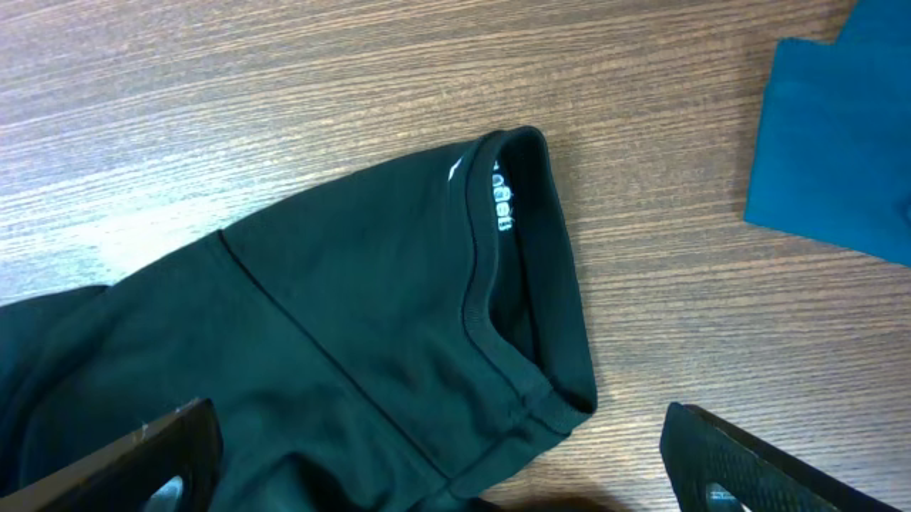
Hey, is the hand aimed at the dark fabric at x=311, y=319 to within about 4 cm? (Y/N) N
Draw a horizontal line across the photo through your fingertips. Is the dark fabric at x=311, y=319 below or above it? Above.
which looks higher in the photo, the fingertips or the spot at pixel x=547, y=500 The fingertips.
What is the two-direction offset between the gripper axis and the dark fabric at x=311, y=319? 0.070 m left / 0.053 m down.
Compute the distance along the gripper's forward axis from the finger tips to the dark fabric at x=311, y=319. 0.123 m forward.
